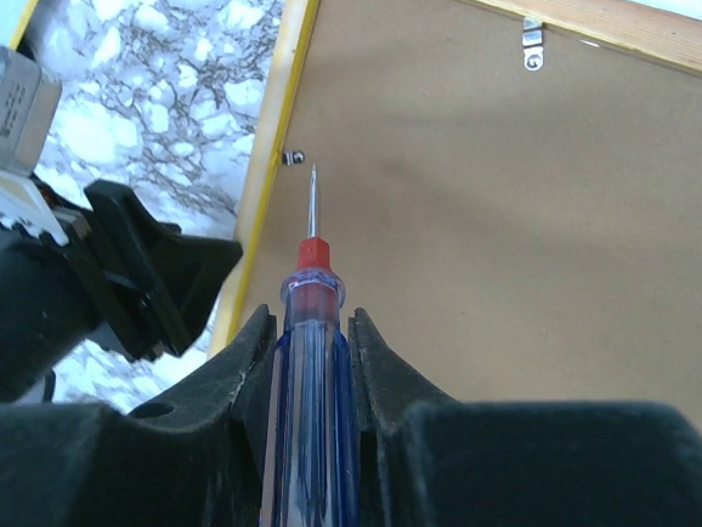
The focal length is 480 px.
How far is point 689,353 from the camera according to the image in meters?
0.21

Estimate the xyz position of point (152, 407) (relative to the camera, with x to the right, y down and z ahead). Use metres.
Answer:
(-0.030, 0.022, 0.072)

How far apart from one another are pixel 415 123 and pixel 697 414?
18.9 cm

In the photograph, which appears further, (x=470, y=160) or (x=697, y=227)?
(x=470, y=160)

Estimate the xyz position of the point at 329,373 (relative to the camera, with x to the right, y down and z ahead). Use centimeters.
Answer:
(-0.5, 2.6, 11.1)

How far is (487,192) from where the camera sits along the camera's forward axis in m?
0.23

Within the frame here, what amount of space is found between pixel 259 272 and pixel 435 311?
12.6cm

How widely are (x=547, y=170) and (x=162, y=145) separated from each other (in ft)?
0.90

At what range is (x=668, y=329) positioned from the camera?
214mm

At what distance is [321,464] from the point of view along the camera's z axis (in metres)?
0.10

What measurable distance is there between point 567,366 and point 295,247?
0.17 m

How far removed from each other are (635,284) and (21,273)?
27.2 cm

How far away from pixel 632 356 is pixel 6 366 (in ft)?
0.91

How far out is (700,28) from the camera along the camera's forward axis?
17.4 centimetres

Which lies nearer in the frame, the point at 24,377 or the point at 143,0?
the point at 24,377

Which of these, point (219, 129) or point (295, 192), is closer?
point (295, 192)

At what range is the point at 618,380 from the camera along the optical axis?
0.758ft

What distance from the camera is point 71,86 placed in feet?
1.29

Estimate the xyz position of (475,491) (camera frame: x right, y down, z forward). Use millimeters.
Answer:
(8, 15, 31)

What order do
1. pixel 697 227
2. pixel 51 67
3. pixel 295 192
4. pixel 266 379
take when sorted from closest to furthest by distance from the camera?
pixel 266 379
pixel 697 227
pixel 295 192
pixel 51 67

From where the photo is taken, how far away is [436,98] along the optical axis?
0.762 feet

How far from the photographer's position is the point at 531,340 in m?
0.24

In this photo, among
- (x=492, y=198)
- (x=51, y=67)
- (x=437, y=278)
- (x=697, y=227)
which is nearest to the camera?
(x=697, y=227)
